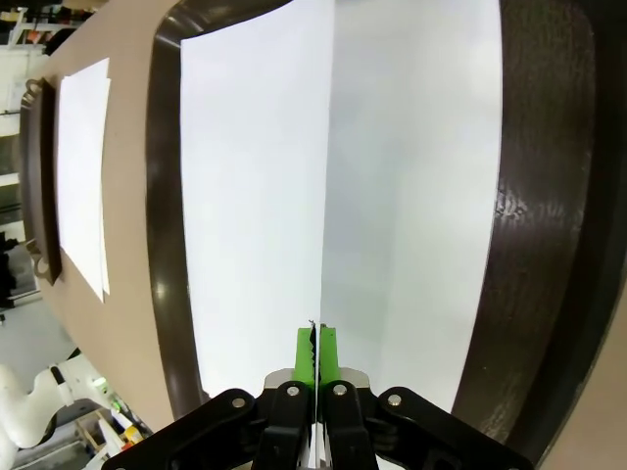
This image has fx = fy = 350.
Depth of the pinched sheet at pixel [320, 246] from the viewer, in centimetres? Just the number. 19.2
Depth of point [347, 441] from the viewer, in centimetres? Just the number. 7.6
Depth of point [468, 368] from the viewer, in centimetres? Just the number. 15.6
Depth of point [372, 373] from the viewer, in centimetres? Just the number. 19.0
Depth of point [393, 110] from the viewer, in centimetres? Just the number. 15.3
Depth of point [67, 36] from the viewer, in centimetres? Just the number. 195.7
